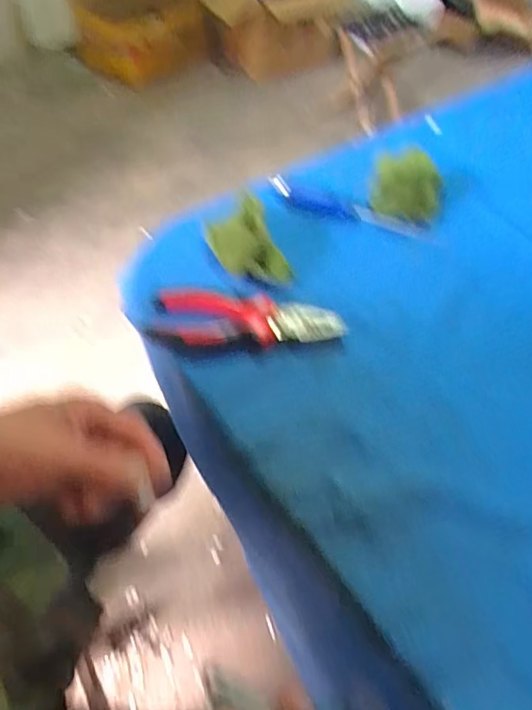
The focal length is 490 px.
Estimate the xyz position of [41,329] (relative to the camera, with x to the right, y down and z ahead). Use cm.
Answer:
(-61.3, -7.0, 133.5)

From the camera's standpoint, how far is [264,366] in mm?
387

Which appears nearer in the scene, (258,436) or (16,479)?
(16,479)

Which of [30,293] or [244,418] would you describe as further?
[30,293]

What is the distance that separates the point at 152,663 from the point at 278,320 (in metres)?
0.706

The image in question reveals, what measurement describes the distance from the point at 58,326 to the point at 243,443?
1.130 meters

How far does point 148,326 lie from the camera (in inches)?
15.78

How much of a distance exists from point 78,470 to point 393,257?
334 mm

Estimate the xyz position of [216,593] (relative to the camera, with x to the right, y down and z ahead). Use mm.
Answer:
(-90, 433, 885)

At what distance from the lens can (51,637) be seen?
42.2 centimetres

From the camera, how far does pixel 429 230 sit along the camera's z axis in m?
0.496

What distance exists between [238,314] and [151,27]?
6.340 ft

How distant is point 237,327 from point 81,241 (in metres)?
1.107

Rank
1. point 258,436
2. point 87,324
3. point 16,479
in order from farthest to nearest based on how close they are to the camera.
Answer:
1. point 87,324
2. point 258,436
3. point 16,479

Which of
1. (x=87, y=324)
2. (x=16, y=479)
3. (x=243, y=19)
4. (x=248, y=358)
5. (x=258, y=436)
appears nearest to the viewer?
(x=16, y=479)

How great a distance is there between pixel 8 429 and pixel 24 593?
199 mm

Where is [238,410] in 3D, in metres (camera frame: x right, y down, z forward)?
(-0.020, 0.042, 0.366)

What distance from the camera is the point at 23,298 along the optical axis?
1353 mm

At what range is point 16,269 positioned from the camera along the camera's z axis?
1.360 m

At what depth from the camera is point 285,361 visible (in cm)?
39.0

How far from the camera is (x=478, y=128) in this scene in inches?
24.41

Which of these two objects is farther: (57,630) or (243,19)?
(243,19)

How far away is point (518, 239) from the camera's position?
504 millimetres
